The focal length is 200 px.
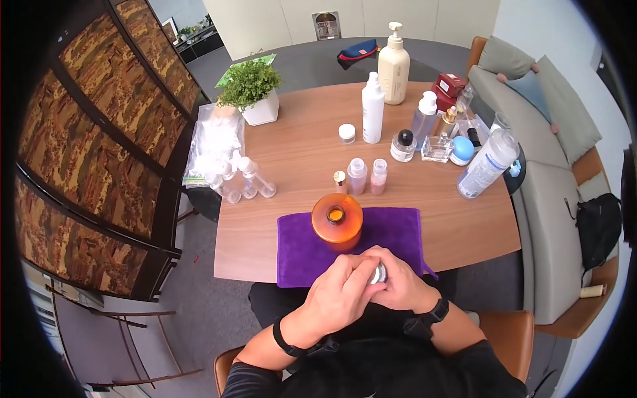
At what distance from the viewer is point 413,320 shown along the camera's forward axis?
0.901 ft

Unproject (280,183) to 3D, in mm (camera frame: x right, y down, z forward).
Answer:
(-108, -30, 467)

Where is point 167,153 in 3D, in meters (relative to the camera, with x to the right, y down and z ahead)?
(-1.067, -0.283, 1.031)

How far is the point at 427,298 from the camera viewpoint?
0.273 m

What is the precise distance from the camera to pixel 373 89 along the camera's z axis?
33.8 cm

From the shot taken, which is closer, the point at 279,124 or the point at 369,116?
the point at 369,116

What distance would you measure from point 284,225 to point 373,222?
183 millimetres

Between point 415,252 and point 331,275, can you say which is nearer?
point 331,275

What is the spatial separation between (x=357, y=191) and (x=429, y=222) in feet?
0.536

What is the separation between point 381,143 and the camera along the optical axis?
472 mm

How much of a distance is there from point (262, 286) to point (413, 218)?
0.404 m

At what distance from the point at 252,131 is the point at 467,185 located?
0.584 meters

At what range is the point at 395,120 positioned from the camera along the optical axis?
1.691 feet

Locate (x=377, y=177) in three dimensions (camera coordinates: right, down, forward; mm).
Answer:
(90, -33, 358)

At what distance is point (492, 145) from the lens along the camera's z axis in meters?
0.247

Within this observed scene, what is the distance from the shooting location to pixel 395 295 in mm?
280

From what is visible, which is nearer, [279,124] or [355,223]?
[355,223]

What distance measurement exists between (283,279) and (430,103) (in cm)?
44.8

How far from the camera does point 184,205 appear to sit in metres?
1.132

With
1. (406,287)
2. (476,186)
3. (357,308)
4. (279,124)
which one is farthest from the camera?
(279,124)

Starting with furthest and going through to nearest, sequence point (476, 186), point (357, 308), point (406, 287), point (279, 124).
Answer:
point (279, 124), point (476, 186), point (406, 287), point (357, 308)

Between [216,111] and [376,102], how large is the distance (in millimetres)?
496

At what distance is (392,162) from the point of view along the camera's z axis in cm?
44.7
